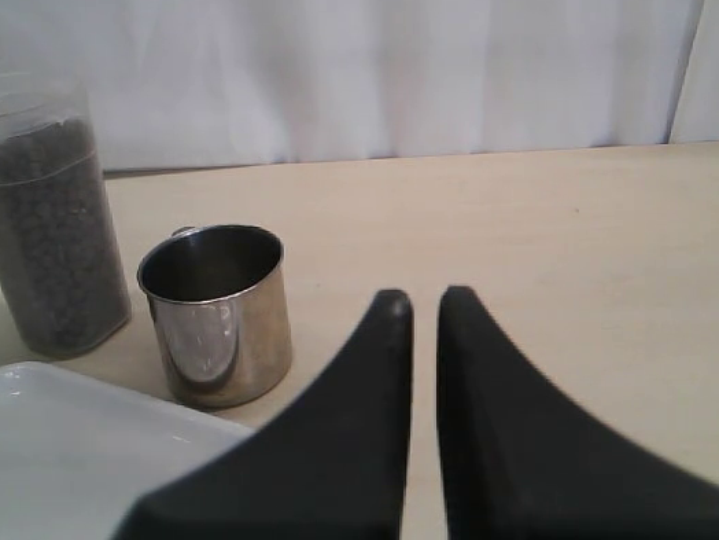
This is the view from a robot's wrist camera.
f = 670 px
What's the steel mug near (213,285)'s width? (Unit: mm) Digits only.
75
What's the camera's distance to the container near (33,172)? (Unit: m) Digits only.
0.390
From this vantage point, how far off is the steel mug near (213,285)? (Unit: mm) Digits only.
442
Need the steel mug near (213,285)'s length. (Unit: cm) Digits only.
10.9
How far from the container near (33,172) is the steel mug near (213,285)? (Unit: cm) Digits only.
12.5
